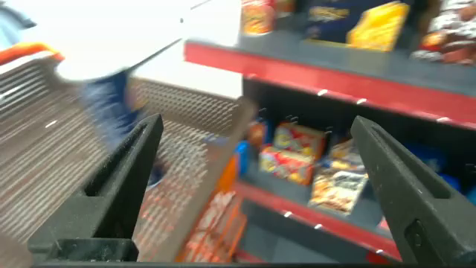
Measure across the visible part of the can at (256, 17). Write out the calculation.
Physical size: about 6.8 cm
Edge pixels: (242, 17), (274, 17)
Size in pixels = 274 - 242 = 32 px
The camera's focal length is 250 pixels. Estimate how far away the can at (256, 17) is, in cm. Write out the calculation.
Depth = focal length * physical size / size in pixels = 250 * 6.8 / 32 = 53.1 cm
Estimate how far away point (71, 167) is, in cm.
47.4
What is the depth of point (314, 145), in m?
0.72
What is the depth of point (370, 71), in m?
0.41
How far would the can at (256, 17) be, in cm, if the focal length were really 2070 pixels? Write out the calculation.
Depth = focal length * physical size / size in pixels = 2070 * 6.8 / 32 = 439.9 cm
